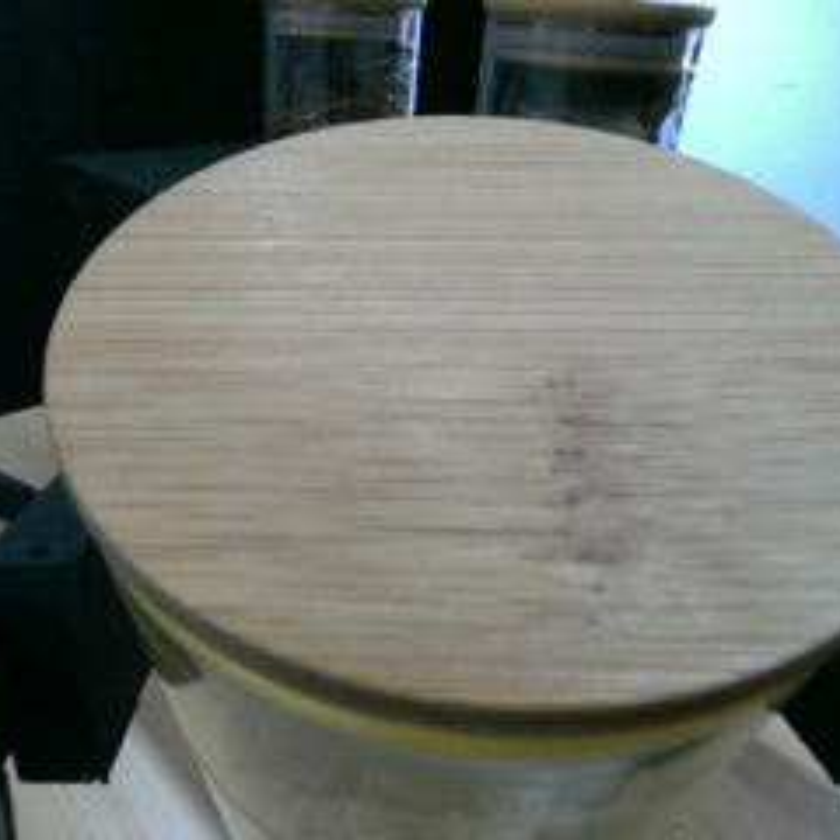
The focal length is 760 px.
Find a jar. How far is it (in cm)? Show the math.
Pixel: (589, 61)
Edge pixels: (485, 54), (691, 77)
Apparent span = sqrt((691 - 485)^2 + (77 - 54)^2) = 207 px
Actual span ≈ 6.0 cm
Distance from the camera = focal length * actual span / apparent span = 760 * 6.0 / 207 = 22.0 cm
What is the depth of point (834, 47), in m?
1.475
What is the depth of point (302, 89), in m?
0.302
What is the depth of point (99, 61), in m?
1.208
